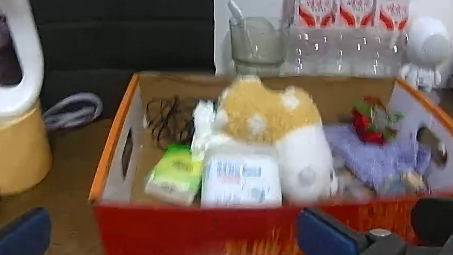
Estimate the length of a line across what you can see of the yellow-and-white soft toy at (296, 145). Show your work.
Physical size ≈ 13.7 cm
Edge pixels: (234, 82), (336, 186)
Size in the image = √((336 - 234)² + (186 - 82)²) = 146 px
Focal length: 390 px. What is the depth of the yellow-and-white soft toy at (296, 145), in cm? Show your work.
Distance = focal length · physical size / size in the image = 390 · 13.7 / 146 = 36.6 cm
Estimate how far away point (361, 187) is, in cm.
34.5
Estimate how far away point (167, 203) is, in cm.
34.6
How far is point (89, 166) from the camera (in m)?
0.404
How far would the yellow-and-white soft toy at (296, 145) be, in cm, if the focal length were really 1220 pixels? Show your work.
Distance = focal length · physical size / size in the image = 1220 · 13.7 / 146 = 114.5 cm
